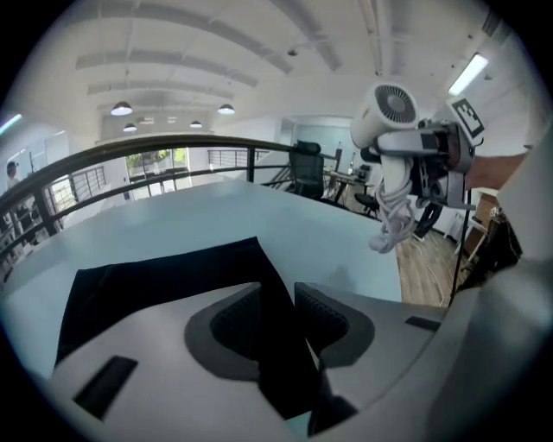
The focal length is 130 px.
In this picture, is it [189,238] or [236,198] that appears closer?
[189,238]

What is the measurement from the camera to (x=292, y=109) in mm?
3506

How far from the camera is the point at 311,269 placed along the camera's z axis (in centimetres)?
21.7

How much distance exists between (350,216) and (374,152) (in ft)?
1.01

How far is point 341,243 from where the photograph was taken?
28.9cm

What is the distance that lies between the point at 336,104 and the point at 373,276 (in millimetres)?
4480

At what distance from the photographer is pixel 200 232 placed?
0.28 m

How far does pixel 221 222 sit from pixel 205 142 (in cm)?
67.4

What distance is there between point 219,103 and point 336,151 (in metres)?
5.66

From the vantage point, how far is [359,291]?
17.7 cm

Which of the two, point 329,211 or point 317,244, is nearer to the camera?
point 317,244

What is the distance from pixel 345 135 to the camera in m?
4.33

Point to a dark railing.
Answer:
(172, 152)

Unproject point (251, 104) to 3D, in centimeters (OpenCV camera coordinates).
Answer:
(-104.4, -450.7, 411.7)

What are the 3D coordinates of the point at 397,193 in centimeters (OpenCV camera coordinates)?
(15.7, -3.3, 13.4)

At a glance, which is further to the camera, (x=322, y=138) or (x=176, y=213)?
(x=322, y=138)

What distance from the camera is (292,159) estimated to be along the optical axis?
1.40 metres

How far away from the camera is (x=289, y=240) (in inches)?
11.39
